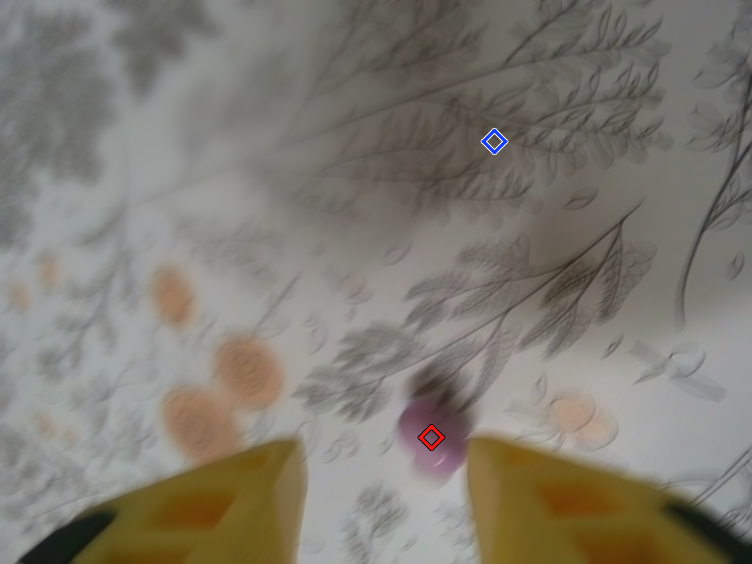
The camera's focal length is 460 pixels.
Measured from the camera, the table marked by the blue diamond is 10.7 centimeters away.
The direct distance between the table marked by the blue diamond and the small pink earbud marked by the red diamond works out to 7.7 centimeters.
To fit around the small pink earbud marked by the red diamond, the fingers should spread 1.6 centimeters.
